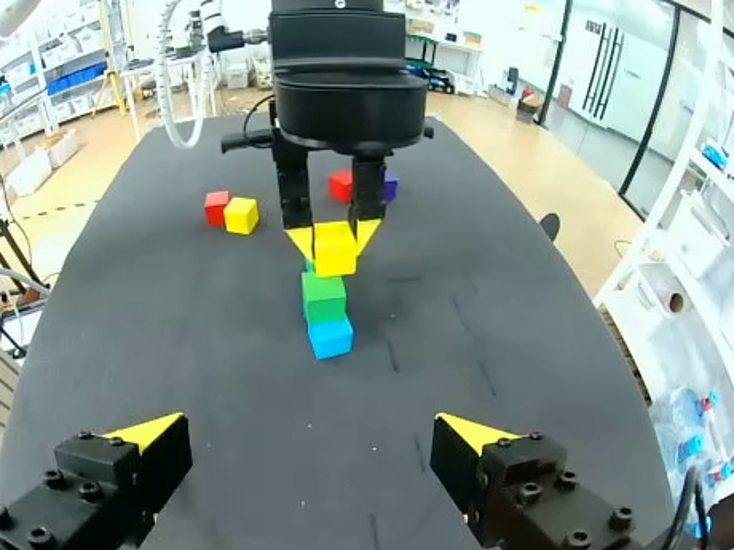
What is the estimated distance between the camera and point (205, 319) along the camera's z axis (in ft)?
0.934

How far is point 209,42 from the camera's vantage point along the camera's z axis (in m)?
0.138

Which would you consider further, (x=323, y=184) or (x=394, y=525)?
(x=323, y=184)

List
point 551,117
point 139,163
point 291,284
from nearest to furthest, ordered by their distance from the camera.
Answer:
1. point 291,284
2. point 139,163
3. point 551,117

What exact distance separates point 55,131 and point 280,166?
4841mm

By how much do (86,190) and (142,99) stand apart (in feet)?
7.256

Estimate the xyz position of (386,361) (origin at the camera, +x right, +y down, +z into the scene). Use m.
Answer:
(0.018, 0.073, 0.283)

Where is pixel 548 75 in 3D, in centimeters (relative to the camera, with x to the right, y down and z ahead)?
(244.3, -261.3, 337.4)

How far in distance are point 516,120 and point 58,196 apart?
15.585 feet

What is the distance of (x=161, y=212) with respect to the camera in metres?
0.389

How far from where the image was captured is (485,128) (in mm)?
3103

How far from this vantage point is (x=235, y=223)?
365 mm

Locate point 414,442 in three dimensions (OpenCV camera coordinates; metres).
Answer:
(0.039, 0.127, 0.235)

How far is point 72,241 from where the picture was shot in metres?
1.360

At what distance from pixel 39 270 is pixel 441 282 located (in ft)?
6.576

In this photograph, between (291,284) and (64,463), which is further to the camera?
(291,284)

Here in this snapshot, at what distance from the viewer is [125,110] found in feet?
9.280

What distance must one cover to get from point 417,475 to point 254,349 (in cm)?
16.9

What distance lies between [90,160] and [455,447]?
320.1cm

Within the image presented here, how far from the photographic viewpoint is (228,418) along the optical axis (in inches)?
8.86

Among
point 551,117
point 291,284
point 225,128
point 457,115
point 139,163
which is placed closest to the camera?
point 291,284

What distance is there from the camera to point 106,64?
2507 millimetres

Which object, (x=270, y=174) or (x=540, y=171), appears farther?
(x=540, y=171)
